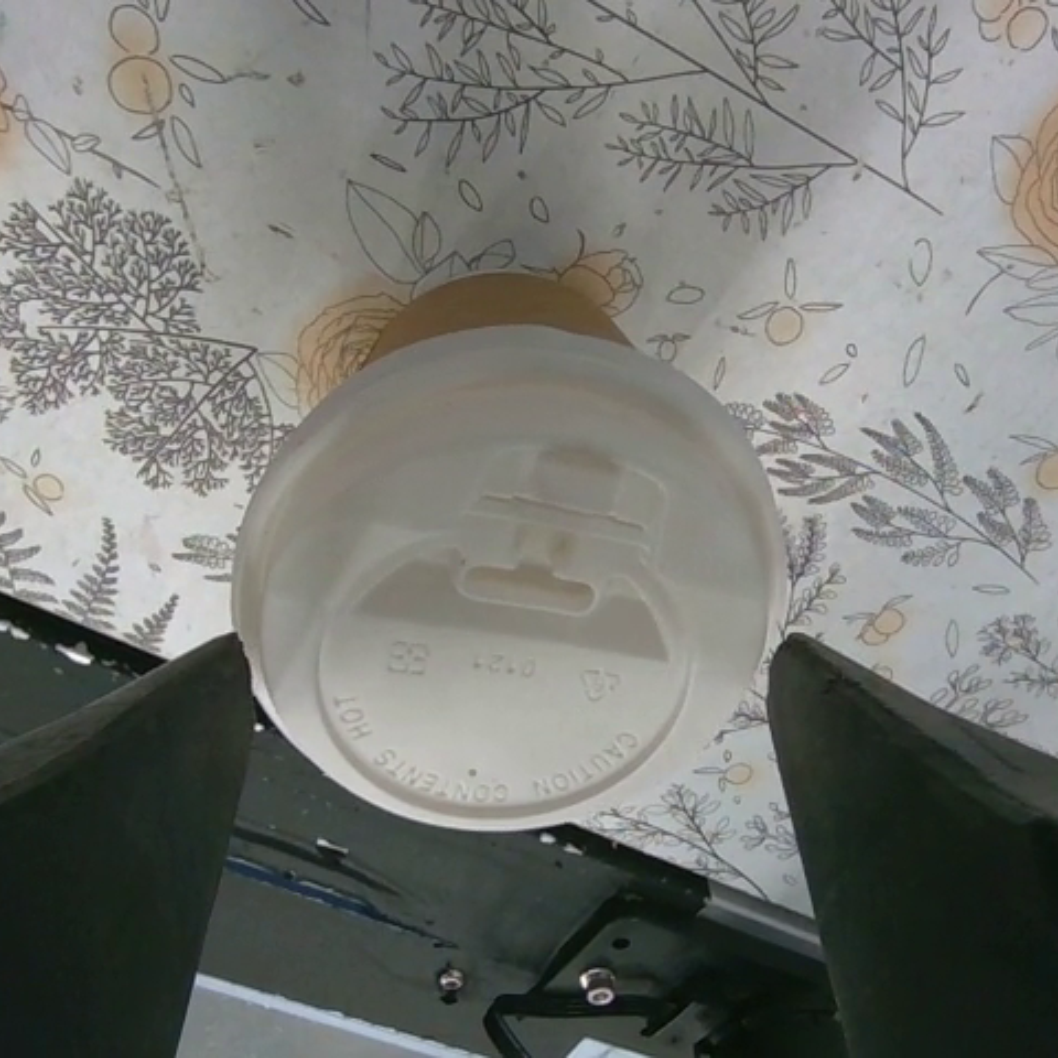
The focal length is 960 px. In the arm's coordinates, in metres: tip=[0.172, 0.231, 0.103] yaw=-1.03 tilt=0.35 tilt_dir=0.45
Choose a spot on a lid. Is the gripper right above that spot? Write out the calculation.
Lid: pixel (508, 574)
Where the gripper would land: (508, 657)
Offset right in the image ≈ 0.000 m
Offset up in the image ≈ 0.016 m
Image right, in the arm's axes = (cos(yaw), sin(yaw)) = (cos(-1.03), sin(-1.03)) = (0.515, -0.857)
Image up, in the arm's axes = (-sin(yaw), cos(yaw)) = (0.857, 0.515)
Move = offset right × image right + offset up × image up = 0.000 × (0.515, -0.857) + 0.016 × (0.857, 0.515) = (0.014, 0.008) m
Goal = tip + move = (0.172, 0.231) + (0.014, 0.008) = (0.186, 0.239) m
Length of the move = √(0.014² + 0.008²) = 0.016 m
Lined up (within 0.02 m)? 0.016 < 0.02, so yes
